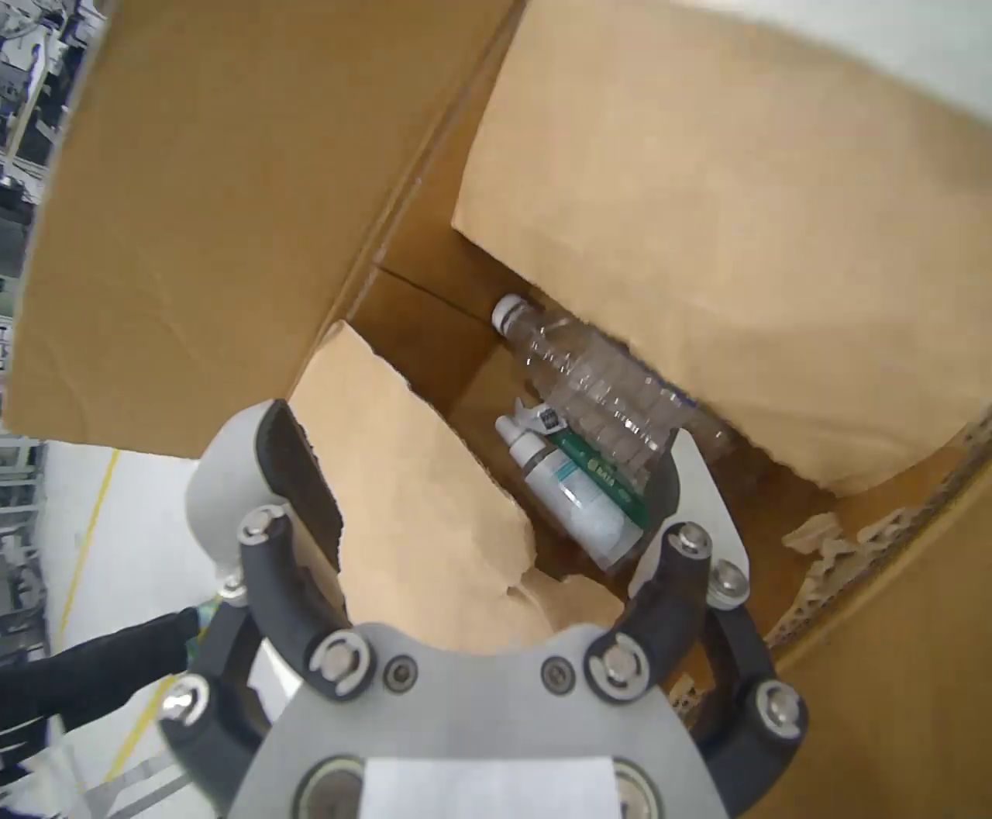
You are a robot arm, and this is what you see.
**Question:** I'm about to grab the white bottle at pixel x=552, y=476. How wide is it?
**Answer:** around 3.5 cm

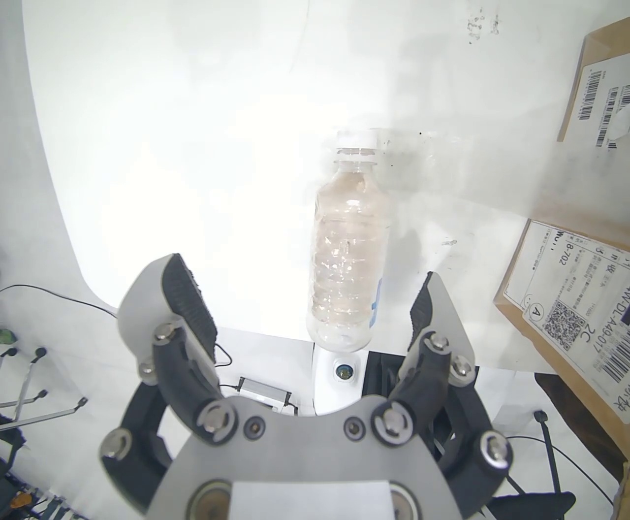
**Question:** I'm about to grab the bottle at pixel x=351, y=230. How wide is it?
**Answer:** around 5.9 cm

